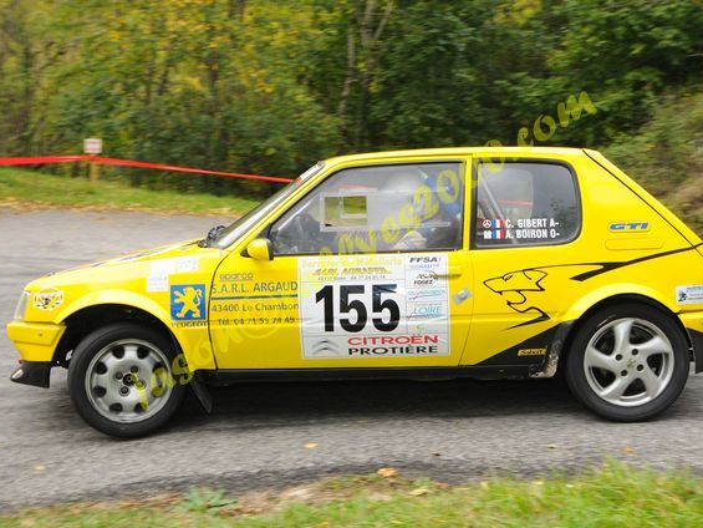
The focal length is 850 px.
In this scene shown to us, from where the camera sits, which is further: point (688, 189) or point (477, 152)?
point (688, 189)

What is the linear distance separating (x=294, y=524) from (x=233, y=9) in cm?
1610

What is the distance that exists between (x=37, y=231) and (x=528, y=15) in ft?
47.1

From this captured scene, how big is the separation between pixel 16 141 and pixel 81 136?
189 cm

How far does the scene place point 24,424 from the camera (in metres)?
5.71

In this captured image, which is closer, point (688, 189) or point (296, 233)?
point (296, 233)

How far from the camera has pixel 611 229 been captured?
531cm

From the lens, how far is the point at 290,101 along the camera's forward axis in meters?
19.3

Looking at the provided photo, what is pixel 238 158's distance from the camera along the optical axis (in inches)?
765

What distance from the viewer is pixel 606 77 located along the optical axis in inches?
774

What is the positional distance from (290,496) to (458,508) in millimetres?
949

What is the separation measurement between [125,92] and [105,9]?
179 cm

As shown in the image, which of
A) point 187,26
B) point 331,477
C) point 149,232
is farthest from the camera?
point 187,26

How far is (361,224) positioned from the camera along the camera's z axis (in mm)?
5414

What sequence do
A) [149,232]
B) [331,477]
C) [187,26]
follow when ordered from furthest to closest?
1. [187,26]
2. [149,232]
3. [331,477]

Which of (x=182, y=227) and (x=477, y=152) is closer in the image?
(x=477, y=152)

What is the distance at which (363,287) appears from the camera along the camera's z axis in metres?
5.24

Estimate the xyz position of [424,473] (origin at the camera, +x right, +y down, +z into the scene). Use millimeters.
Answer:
(410, 1171, 4723)

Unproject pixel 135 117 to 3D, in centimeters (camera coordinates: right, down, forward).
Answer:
(-470, -318, 1850)

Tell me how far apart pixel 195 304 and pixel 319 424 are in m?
1.13

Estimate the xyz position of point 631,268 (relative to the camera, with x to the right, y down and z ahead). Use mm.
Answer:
(1758, 27, 5288)

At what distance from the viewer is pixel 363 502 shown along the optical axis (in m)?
4.24

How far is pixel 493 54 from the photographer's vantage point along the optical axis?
21.6 metres
